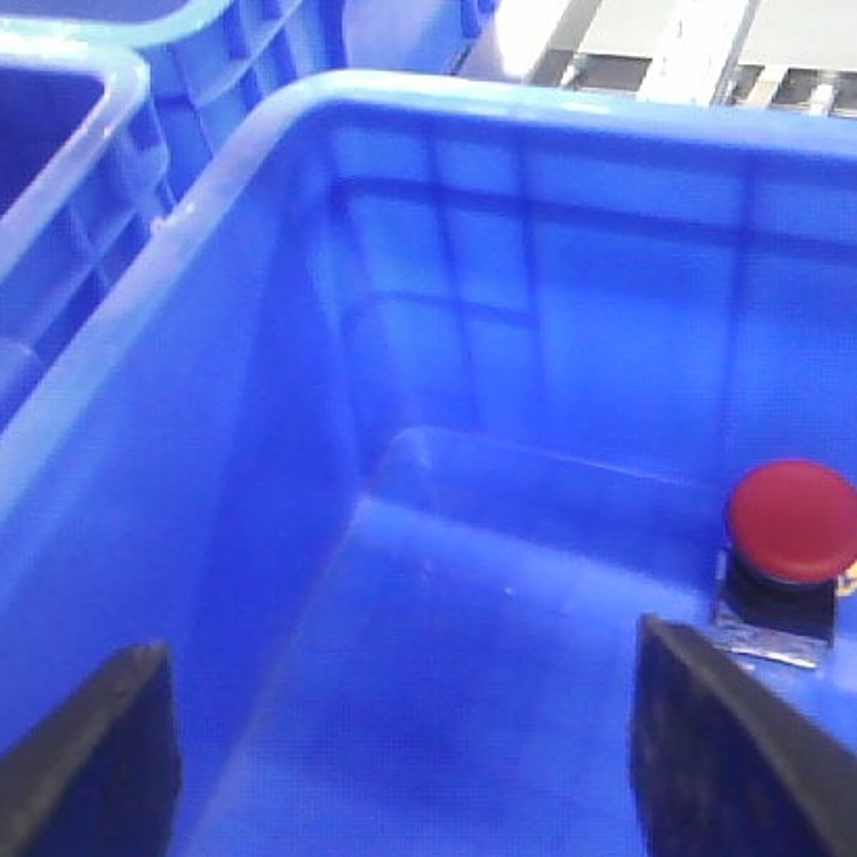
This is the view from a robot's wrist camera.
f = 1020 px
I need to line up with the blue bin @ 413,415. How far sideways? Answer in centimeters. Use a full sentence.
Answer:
To be in line with the blue bin @ 413,415, the fingertips should slide 1.0 centimeters right.
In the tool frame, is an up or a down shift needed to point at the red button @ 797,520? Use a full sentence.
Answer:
In the gripper frame, pointing straight at the red button @ 797,520 requires the gripper to move down.
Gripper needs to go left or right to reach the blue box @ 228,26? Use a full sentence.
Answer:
The lateral correction needed for the blue box @ 228,26 is to the left.
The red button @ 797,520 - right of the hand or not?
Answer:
yes
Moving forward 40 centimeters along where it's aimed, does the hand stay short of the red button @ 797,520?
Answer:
no
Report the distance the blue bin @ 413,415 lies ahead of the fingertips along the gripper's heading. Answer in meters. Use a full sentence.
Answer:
Looking down the gripper's axis, the fingertips are behind the blue bin @ 413,415 by 0.275 meters.
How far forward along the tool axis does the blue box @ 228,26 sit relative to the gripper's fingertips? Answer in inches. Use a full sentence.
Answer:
Along the tool axis, the blue box @ 228,26 sits beyond the tool tip by 10.9 inches.
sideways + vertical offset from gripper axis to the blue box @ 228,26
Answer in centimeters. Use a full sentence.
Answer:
The in-plane displacement from the gripper axis to the blue box @ 228,26 amounts to 5.4 centimeters left and 7.7 centimeters up.
